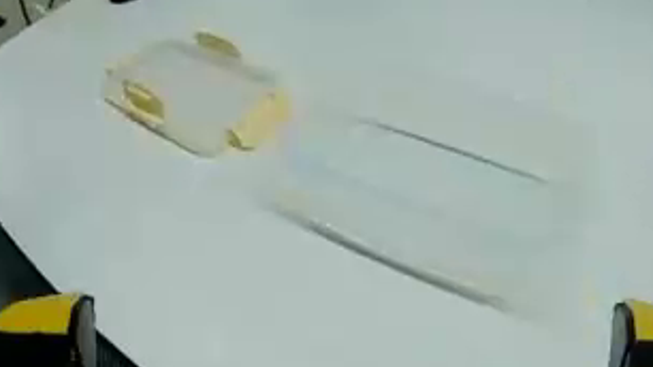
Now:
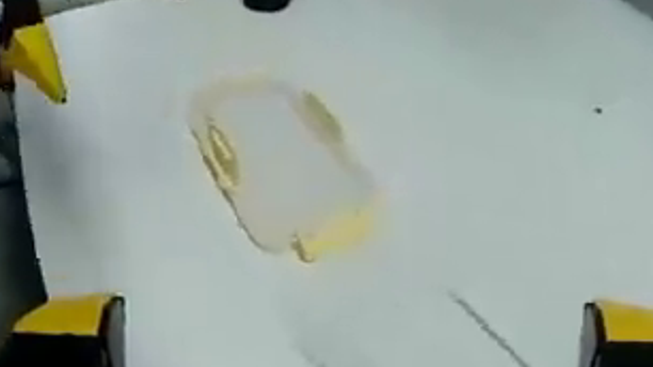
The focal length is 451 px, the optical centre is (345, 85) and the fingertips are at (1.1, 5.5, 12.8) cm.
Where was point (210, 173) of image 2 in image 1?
[135, 123]
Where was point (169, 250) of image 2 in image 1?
[119, 186]
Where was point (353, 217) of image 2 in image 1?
[270, 103]
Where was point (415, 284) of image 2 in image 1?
[343, 130]
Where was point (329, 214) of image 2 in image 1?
[250, 108]
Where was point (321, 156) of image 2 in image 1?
[225, 74]
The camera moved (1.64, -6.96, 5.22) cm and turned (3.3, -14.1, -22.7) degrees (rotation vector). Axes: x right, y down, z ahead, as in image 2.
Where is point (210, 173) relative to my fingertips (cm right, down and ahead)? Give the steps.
Match in image 1: (135, 123)
Lens distortion: too large to triangulate
Depth ≈ 34.3 cm
Right of the camera ≈ -10.8 cm
Down from the camera ≈ 7.0 cm
Offset = (right, down, depth) - fingertips = (-10.8, 7.0, 34.3) - (1.1, 5.5, 12.8) = (-11.9, 1.5, 21.5) cm
Between the fingers? no
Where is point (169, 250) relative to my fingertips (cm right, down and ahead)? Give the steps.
Match in image 1: (119, 186)
Lens distortion: too large to triangulate
Depth ≈ 27.8 cm
Right of the camera ≈ -12.0 cm
Down from the camera ≈ 11.3 cm
Offset = (right, down, depth) - fingertips = (-12.0, 11.3, 27.8) - (1.1, 5.5, 12.8) = (-13.1, 5.8, 15.0) cm
Between the fingers? no
